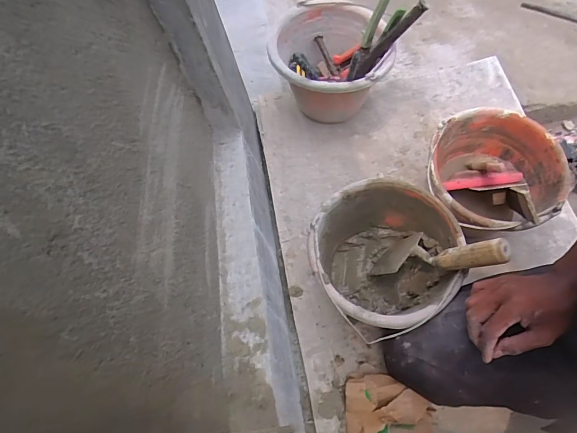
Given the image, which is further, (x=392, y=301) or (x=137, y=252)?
(x=392, y=301)

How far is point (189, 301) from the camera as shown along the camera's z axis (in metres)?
0.420

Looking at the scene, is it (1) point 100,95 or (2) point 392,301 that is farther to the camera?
(2) point 392,301

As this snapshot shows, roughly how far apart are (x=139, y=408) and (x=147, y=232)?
0.481ft

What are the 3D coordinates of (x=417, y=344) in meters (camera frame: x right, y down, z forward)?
(0.189, 0.187, 0.521)

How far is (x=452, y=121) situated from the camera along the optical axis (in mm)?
659

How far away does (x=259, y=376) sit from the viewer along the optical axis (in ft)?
1.505

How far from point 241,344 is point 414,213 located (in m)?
0.360

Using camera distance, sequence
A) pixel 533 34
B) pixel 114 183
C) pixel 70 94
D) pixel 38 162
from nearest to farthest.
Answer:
pixel 38 162 → pixel 70 94 → pixel 114 183 → pixel 533 34

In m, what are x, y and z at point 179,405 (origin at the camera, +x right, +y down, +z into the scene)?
(-0.093, 0.169, 0.346)

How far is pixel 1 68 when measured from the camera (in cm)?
24.2

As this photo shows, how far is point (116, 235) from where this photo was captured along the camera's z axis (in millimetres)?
310

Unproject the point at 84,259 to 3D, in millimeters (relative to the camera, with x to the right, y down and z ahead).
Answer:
(-130, 29, 269)

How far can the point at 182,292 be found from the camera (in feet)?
1.332

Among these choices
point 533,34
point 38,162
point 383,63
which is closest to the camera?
point 38,162

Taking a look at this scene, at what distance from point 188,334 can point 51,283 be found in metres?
0.180

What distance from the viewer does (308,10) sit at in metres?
0.813

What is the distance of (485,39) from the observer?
0.998 m

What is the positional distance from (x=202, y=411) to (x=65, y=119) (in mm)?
286

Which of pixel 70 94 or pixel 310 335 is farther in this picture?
pixel 310 335

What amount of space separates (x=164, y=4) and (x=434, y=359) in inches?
22.97

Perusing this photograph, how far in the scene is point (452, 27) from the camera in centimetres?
104.4

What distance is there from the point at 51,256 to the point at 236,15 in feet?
3.389
